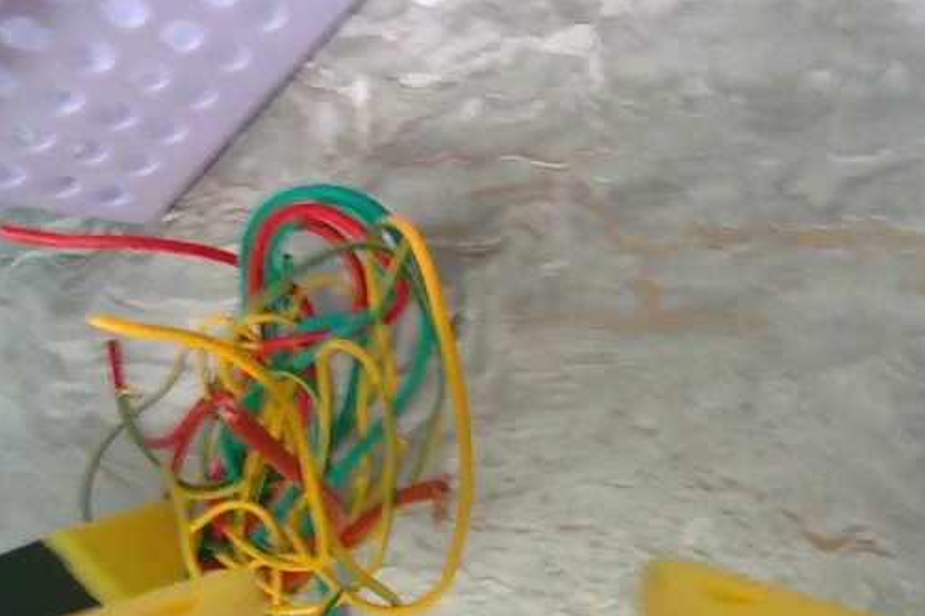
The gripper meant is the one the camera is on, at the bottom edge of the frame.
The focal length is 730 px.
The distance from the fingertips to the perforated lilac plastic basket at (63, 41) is 0.144 meters.
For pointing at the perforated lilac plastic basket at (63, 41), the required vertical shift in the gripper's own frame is up.
